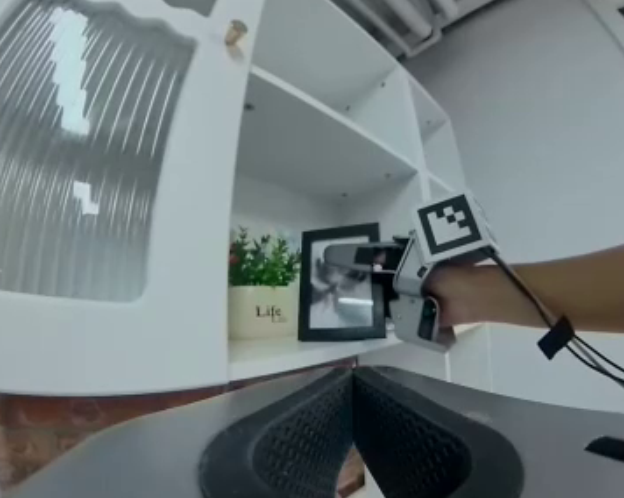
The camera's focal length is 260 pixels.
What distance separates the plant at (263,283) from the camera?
429 millimetres

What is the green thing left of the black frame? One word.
Plant

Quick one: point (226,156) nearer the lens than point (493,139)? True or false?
True

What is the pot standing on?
It is standing on a white shelf.

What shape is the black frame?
The black frame is rectangular.

